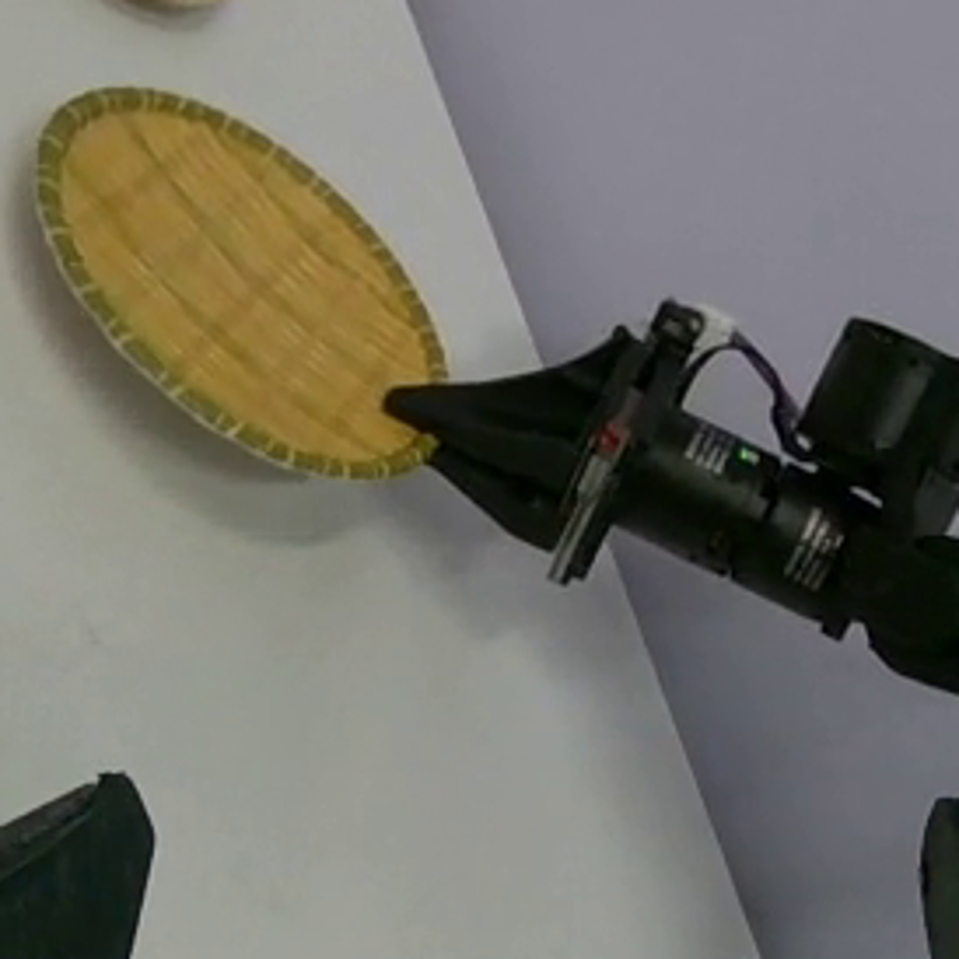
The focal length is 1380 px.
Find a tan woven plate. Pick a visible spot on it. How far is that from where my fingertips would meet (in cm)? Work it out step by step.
Where the fingertips would meet: at (528, 819), depth: about 14.9 cm
Tan woven plate: at (218, 260), depth: about 52.8 cm
Ahead = object depth - fingertip depth = 52.8 - 14.9 = 37.9 cm
Right of the fingertips: about -13.5 cm
Down from the fingertips: about -17.1 cm
Distance = sqrt(ahead^2 + right^2 + down^2) = sqrt(37.9^2 + (-13.5)^2 + (-17.1)^2) = 43.7 cm
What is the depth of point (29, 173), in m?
0.485
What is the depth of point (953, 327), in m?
0.733
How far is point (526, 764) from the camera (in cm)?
64.4
